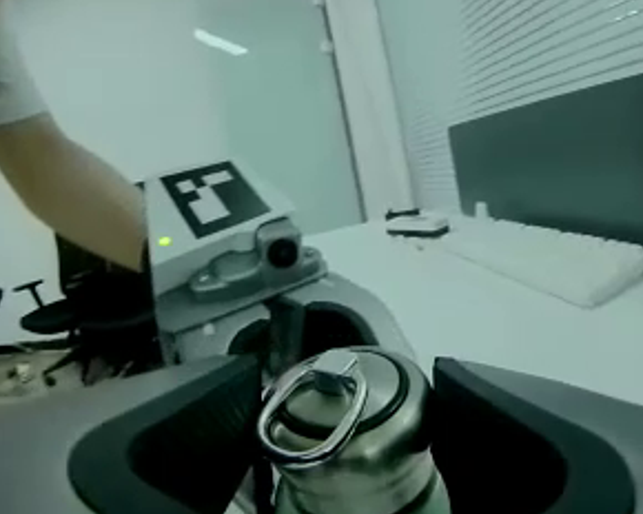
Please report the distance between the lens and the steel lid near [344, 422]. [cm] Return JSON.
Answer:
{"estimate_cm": 8.3}
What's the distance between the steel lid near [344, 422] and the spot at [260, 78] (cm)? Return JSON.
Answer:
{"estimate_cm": 224.5}
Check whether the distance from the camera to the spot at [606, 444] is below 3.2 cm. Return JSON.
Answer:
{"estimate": false}
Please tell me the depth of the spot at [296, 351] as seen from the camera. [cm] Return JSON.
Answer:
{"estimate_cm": 19.4}
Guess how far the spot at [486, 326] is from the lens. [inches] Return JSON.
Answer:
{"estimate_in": 13.7}
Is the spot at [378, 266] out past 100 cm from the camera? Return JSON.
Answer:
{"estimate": false}
